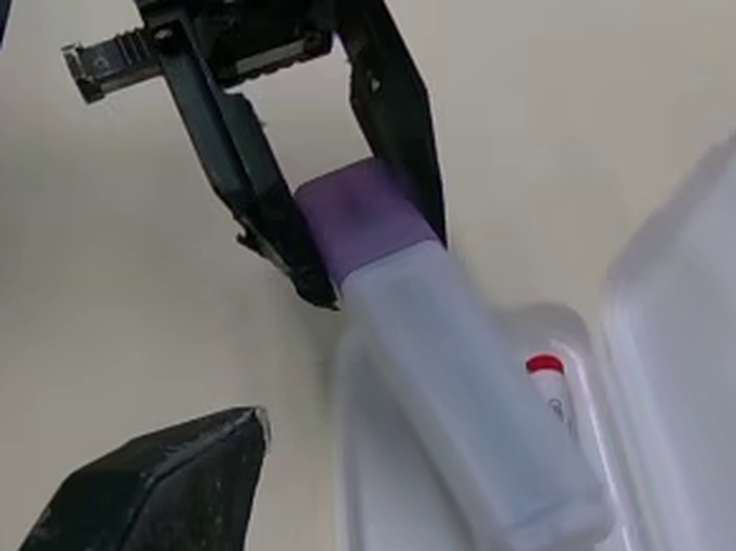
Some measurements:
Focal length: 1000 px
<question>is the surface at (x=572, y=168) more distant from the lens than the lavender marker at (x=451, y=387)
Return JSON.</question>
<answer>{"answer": true}</answer>
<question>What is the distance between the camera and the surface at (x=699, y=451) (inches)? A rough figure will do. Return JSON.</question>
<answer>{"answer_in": 11}</answer>
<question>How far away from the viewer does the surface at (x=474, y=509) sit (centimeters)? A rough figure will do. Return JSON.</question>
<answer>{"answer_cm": 21}</answer>
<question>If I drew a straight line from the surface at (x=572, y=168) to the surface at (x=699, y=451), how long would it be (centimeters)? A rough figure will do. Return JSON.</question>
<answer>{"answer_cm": 16}</answer>
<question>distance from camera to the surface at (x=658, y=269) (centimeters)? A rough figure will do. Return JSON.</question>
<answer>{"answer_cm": 31}</answer>
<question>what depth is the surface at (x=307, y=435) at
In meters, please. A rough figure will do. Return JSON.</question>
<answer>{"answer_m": 0.31}</answer>
